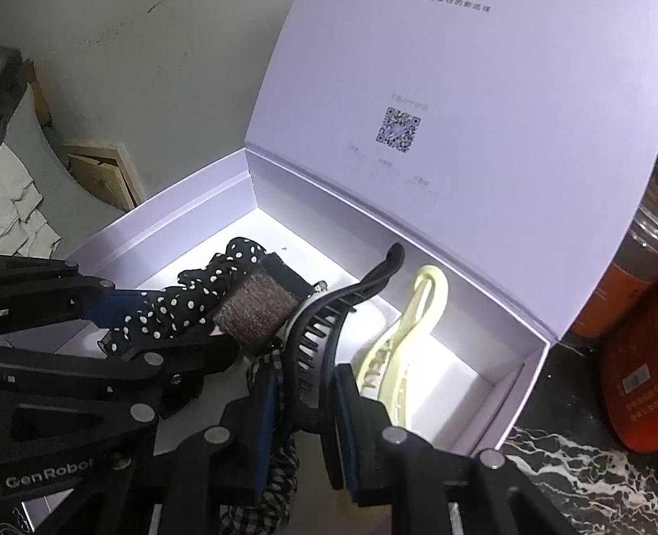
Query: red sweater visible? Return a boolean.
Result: false
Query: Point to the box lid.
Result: (465, 81)
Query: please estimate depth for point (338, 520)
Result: roughly 12 cm
